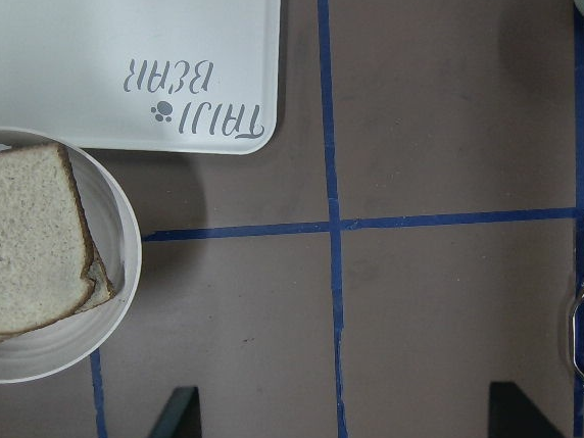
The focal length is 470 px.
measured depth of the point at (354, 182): 0.454 metres
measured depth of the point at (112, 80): 0.453 metres
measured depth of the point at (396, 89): 0.445 metres
